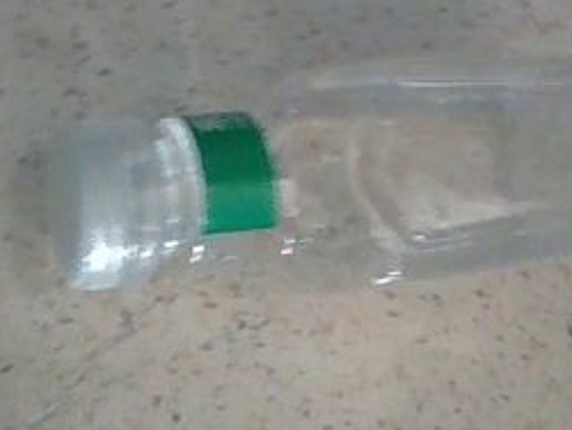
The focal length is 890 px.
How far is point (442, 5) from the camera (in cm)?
30.5
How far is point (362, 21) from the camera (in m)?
0.290
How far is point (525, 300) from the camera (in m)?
0.295
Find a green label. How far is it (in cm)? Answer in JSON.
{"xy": [236, 161], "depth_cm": 20.9}
